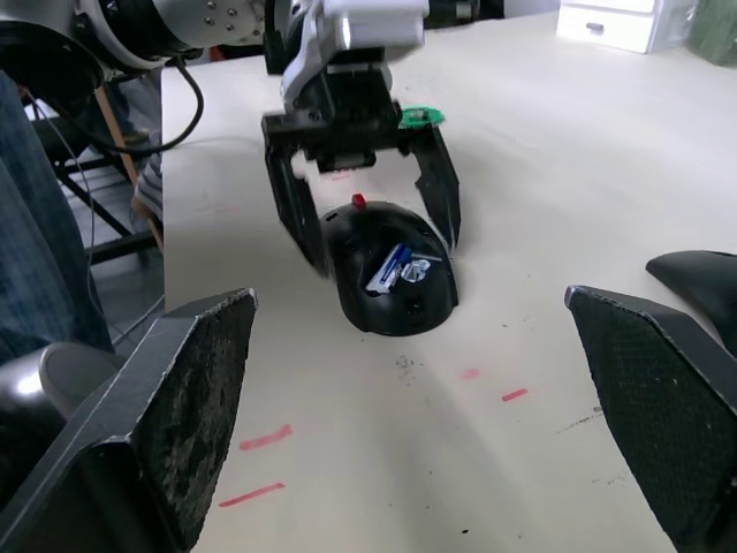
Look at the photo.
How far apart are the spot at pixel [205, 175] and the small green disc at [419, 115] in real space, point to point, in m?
0.201

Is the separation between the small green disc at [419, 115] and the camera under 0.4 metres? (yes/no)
yes

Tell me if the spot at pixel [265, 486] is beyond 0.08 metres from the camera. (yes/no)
yes

